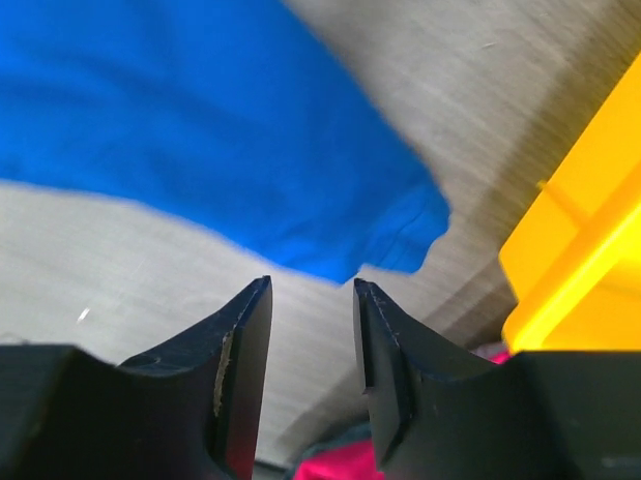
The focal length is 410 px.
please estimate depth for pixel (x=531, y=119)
About 17.4 centimetres.
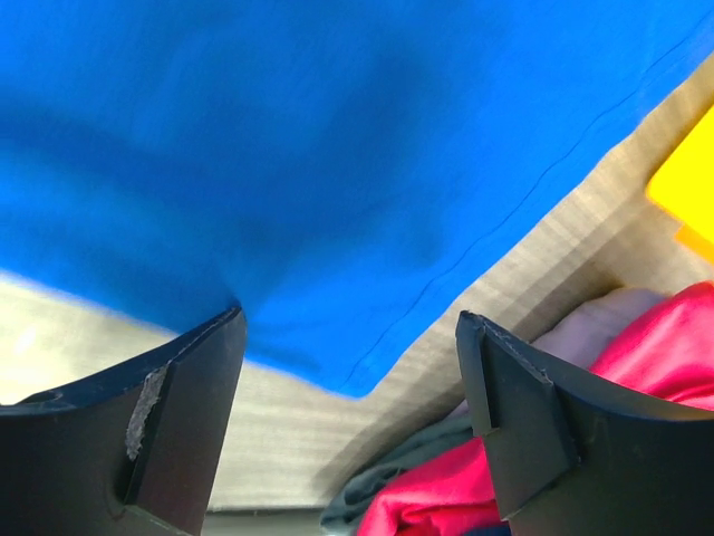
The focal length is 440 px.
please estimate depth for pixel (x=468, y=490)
About 21.1 centimetres.
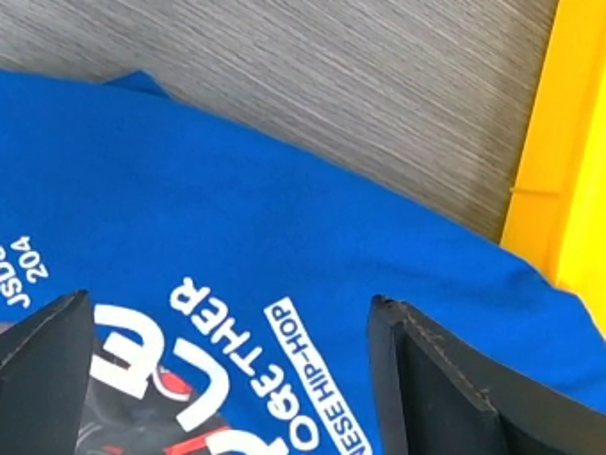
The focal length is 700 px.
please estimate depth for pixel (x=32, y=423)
About 10.5 centimetres.
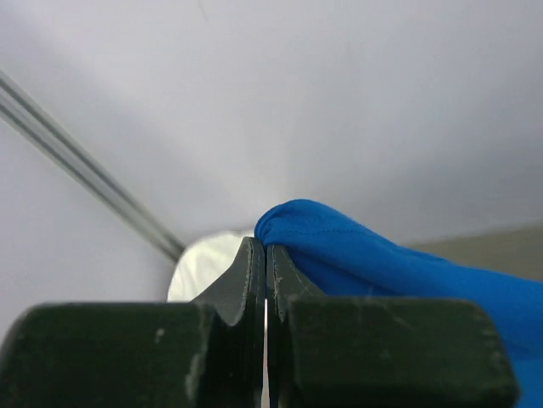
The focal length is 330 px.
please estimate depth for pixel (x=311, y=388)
About 3.0 centimetres.
